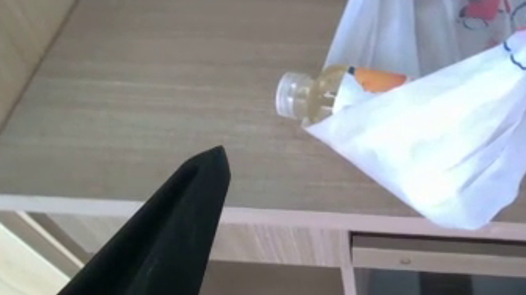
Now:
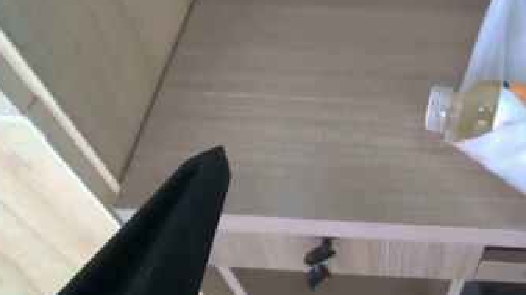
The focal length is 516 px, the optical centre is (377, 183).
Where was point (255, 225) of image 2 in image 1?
[108, 209]
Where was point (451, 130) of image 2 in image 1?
[306, 116]
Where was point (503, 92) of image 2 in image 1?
[345, 78]
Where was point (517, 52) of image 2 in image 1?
[385, 40]
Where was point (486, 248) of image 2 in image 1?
[350, 234]
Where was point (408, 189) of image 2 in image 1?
[260, 174]
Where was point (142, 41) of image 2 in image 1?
[8, 30]
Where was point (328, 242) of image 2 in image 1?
hidden
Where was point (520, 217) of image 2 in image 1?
[366, 201]
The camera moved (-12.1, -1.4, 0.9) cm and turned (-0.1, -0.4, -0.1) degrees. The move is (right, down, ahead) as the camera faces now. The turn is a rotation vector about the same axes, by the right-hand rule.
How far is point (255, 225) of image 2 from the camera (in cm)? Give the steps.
Same point in image 1: (108, 209)
Lens distortion: small
Corrected for the turn = (108, 209) rotated by (0.1, 0.4, 0.1) degrees = (113, 208)
Shift in x = 113 - 255 = -142 px
Pixels from centre = 113 - 377 = -264 px
Depth = (focal length × move right - pixels from centre × move ahead) / shift = (516 × (-12.1) - (-264) × 0.9) / (-142) = (-6243.6 - (-237.6)) / (-142) = -6006 / (-142) = 42.3 cm
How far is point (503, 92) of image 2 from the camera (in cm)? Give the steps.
Same point in image 1: (345, 78)
Lens distortion: small
Corrected for the turn = (345, 78) rotated by (0.1, 0.4, 0.1) degrees = (349, 77)
Shift in x = 349 - 503 = -154 px
Pixels from centre = 349 - 377 = -28 px
Depth = (focal length × move right - pixels from centre × move ahead) / shift = (516 × (-12.1) - (-28) × 0.9) / (-154) = (-6243.6 - (-25.2)) / (-154) = -6218.4 / (-154) = 40.4 cm
